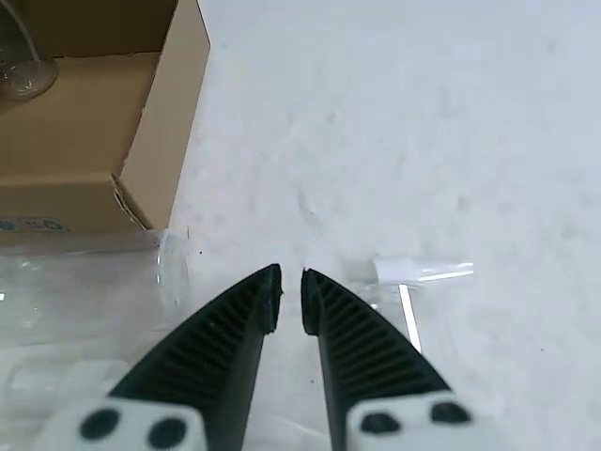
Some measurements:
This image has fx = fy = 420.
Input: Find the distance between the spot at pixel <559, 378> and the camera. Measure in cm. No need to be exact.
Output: 18 cm.
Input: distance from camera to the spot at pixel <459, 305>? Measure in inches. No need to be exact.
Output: 8 in.
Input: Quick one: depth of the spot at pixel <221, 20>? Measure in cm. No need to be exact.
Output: 34 cm.
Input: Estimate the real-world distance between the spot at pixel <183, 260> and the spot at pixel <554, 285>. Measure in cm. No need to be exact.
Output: 18 cm.
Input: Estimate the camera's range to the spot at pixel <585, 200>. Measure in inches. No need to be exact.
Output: 9 in.
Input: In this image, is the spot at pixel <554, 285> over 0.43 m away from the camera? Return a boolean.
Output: False
